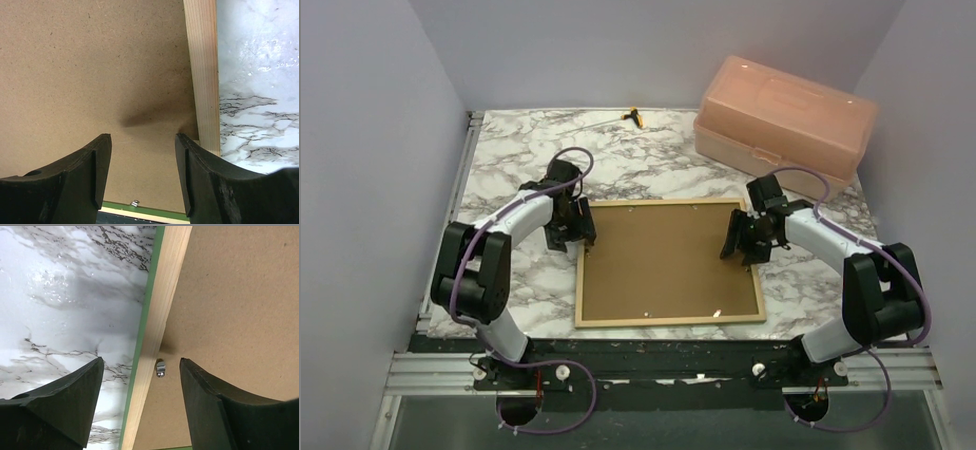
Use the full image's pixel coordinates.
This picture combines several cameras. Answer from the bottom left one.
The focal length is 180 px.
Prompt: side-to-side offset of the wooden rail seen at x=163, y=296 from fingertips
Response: Right: 15 millimetres

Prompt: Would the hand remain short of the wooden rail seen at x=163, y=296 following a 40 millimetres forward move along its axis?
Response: No

